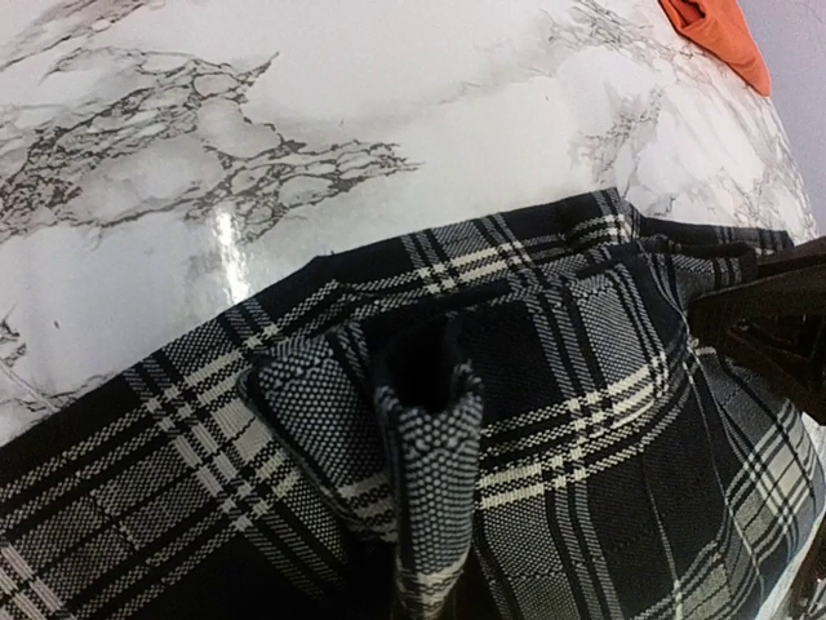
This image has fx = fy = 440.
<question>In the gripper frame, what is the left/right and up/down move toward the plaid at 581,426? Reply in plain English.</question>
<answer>To point right at the plaid at 581,426, I need to shift 3.4 centimeters right and 2.9 centimeters up.</answer>
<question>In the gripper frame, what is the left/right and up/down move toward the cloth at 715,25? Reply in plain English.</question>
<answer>To point right at the cloth at 715,25, I need to shift 23.7 centimeters right and 20.3 centimeters up.</answer>
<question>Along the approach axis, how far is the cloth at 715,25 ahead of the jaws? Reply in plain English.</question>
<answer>The remaining forward travel before the fingers are even with the cloth at 715,25 is 25.6 centimeters.</answer>
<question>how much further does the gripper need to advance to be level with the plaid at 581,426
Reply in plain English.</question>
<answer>Looking down the gripper's axis, the fingertips are behind the plaid at 581,426 by 0.9 centimeters.</answer>
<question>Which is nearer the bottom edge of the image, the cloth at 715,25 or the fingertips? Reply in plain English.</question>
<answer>The fingertips are closer to the bottom edge than the cloth at 715,25.</answer>
